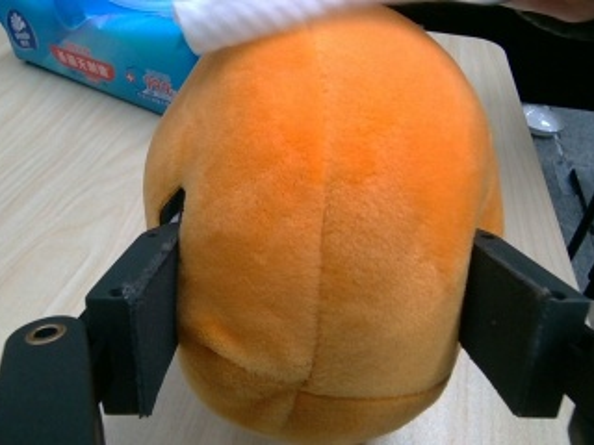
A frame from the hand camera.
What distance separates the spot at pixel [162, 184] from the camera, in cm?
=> 9.2 centimeters.
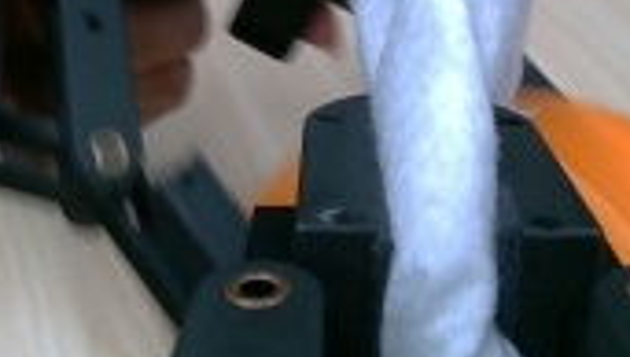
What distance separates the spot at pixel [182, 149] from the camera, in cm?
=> 29.4 centimeters.
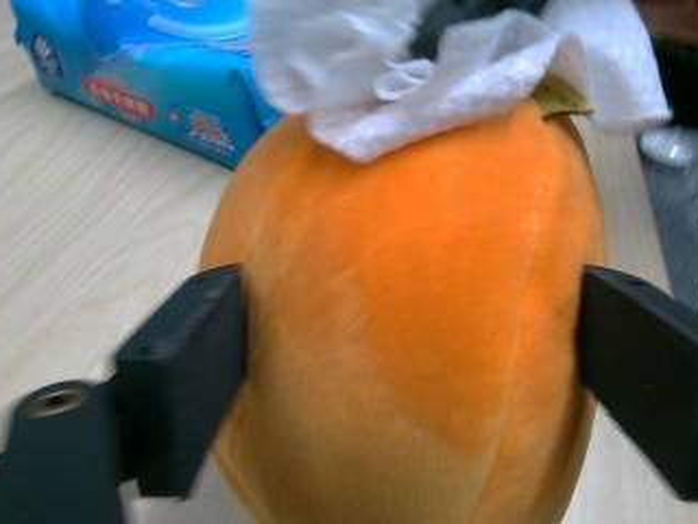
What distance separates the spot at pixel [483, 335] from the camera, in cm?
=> 7.5 centimeters.
